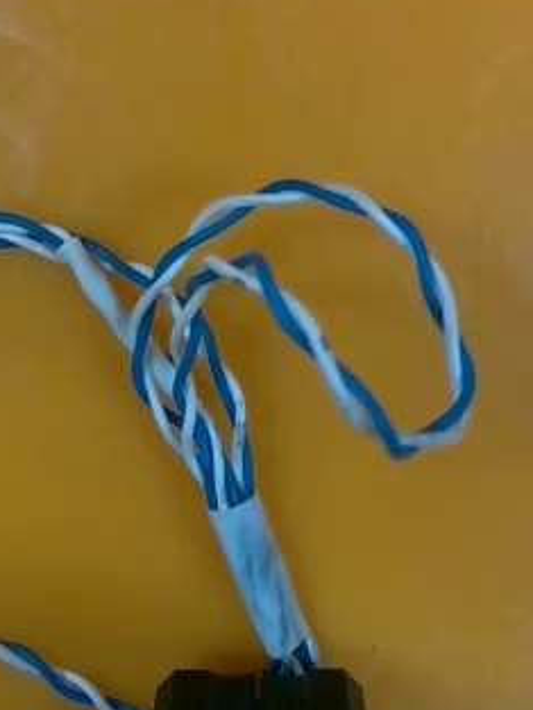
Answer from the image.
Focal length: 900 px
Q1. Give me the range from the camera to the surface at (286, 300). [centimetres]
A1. Estimated at 10.5 cm.

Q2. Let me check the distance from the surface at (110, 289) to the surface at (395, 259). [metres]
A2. ~0.033 m

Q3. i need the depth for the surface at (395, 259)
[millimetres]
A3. 105 mm, roughly.

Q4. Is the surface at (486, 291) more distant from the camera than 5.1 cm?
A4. yes

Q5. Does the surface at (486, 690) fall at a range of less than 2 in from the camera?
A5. no

